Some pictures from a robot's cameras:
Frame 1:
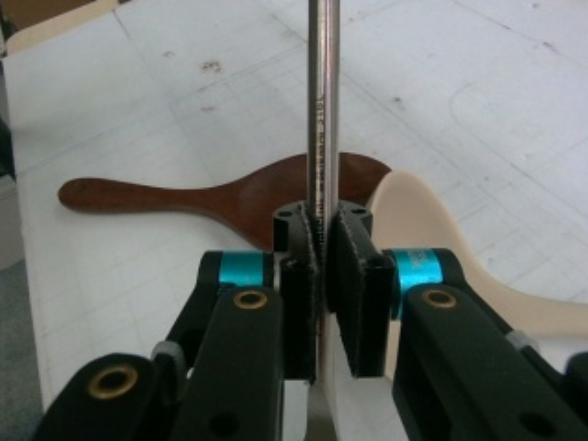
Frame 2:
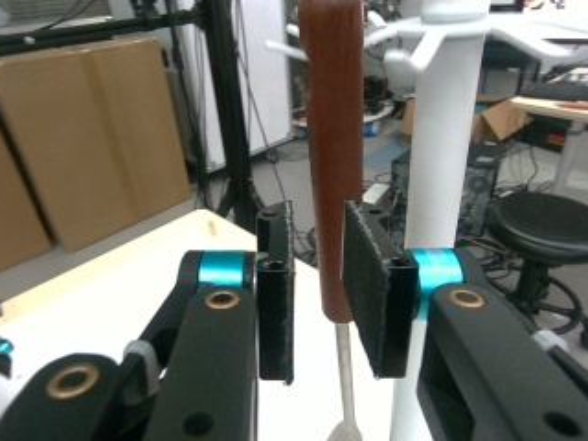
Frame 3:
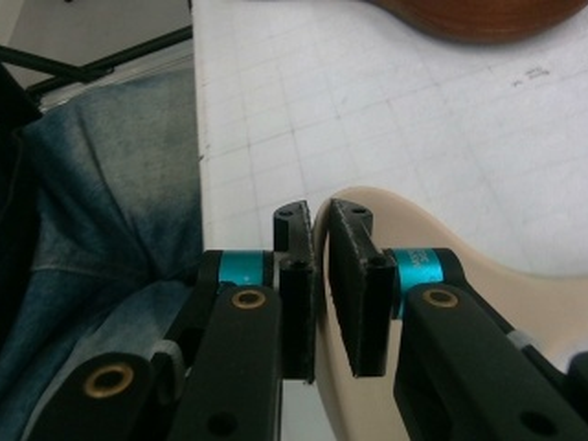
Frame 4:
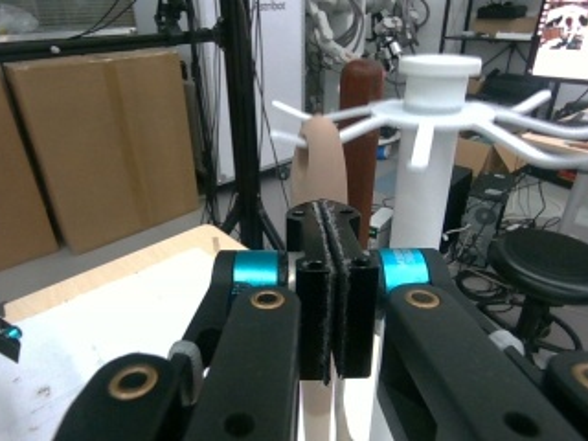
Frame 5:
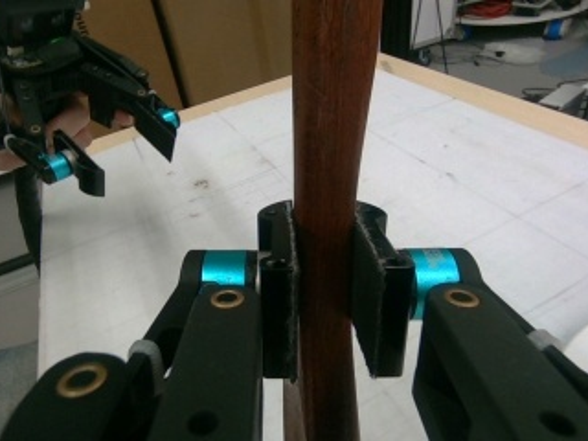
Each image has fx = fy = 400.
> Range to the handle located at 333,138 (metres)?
0.079 m.
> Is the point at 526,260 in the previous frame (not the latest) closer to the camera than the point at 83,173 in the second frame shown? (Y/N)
Y.
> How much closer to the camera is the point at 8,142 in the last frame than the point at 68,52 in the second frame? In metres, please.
1.459 m.
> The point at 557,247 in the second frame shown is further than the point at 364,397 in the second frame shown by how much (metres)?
0.562 m.
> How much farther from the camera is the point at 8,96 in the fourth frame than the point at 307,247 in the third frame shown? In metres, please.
1.571 m.
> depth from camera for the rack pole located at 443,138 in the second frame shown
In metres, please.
0.136 m.
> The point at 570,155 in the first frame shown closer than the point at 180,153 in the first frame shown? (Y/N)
Y.
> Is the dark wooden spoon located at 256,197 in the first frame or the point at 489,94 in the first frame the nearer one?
The dark wooden spoon located at 256,197 in the first frame.
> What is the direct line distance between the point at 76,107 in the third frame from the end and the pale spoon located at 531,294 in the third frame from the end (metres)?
0.368 m.
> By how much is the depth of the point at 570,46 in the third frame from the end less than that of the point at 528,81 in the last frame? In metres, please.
1.873 m.
